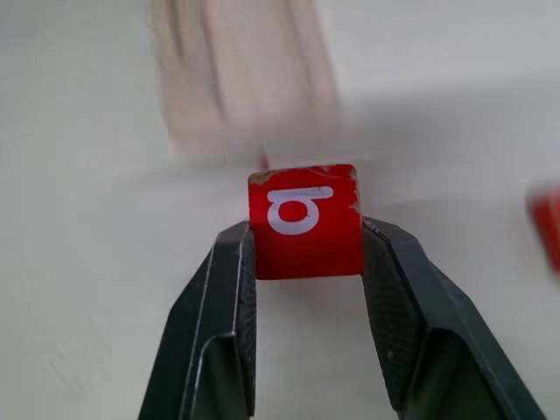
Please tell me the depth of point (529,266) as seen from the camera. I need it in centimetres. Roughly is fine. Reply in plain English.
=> About 11 cm from the camera.
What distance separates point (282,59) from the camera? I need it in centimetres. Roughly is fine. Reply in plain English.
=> 13 cm.
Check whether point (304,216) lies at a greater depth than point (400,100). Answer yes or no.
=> No
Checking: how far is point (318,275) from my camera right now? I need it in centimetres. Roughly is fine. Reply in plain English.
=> Depth: 9 cm.
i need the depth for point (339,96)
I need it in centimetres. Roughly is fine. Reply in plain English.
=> I'd estimate 13 cm.
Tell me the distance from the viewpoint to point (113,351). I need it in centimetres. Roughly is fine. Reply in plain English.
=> Its depth is about 11 cm.
